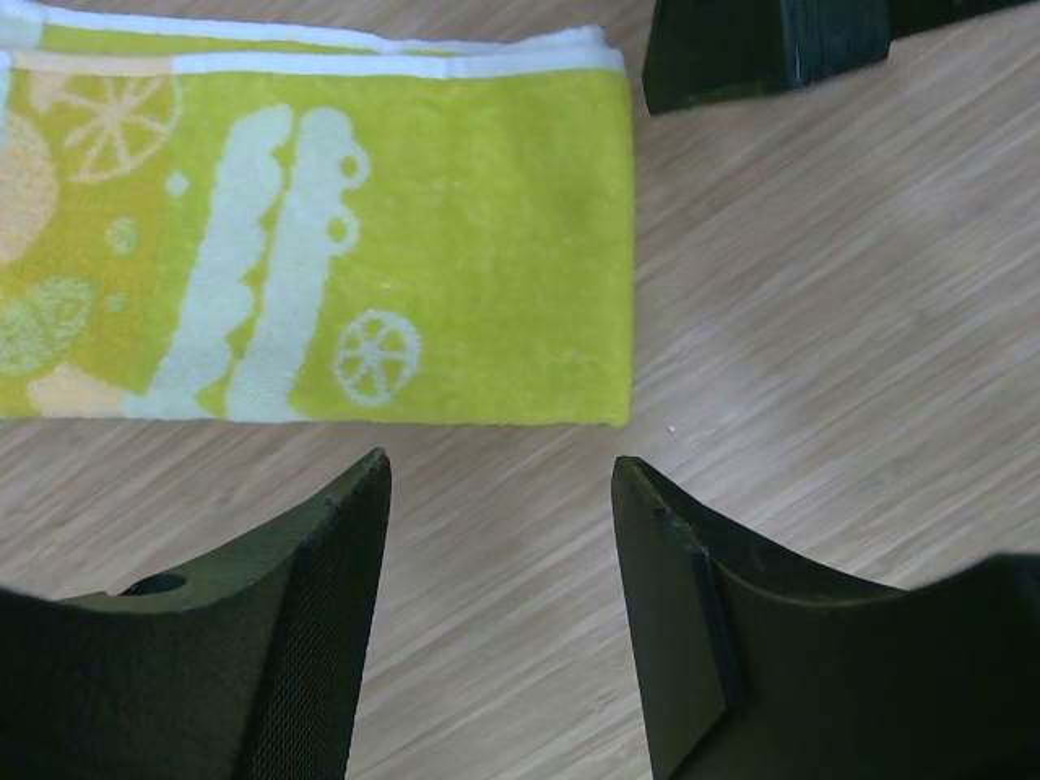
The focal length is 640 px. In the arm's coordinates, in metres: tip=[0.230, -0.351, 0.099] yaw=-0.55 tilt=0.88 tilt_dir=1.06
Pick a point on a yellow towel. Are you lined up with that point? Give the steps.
Yellow towel: pixel (268, 223)
Where the gripper would land if lowered vertically: (520, 443)
Offset right in the image ≈ -0.085 m
Offset up in the image ≈ 0.076 m
Image right, in the arm's axes = (cos(yaw), sin(yaw)) = (cos(-0.55), sin(-0.55)) = (0.853, -0.523)
Image up, in the arm's axes = (-sin(yaw), cos(yaw)) = (0.523, 0.853)
Move = offset right × image right + offset up × image up = -0.085 × (0.853, -0.523) + 0.076 × (0.523, 0.853) = (-0.033, 0.109) m
New position = tip + move = (0.230, -0.351) + (-0.033, 0.109) = (0.197, -0.242) m
Distance to move = √((-0.033)² + 0.109²) = 0.114 m
Lined up (within 0.02 m)? 0.114 ≥ 0.02, so no
